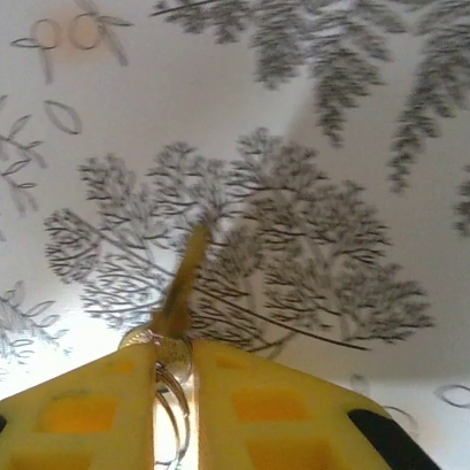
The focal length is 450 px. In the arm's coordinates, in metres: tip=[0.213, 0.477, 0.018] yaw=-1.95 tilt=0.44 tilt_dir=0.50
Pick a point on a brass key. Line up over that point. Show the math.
Brass key: pixel (184, 270)
Going straight down, the gripper lands at: (178, 360)
Error right in the image ≈ 0.002 m
Error up in the image ≈ 0.020 m
Image right, in the arm's axes = (cos(yaw), sin(yaw)) = (cos(-1.95), sin(-1.95)) = (-0.370, -0.929)
Image up, in the arm's axes = (-sin(yaw), cos(yaw)) = (0.929, -0.370)
Move = error right · image right + error up · image up = 0.002 · (-0.370, -0.929) + 0.020 · (0.929, -0.370) = (0.018, -0.009) m
New position = tip + move = (0.213, 0.477) + (0.018, -0.009) = (0.231, 0.468) m
Length of the move = √(0.018² + (-0.009)²) = 0.02012 m
Lined up already (within 0.02 m)? 0.02012 ≥ 0.02, so no
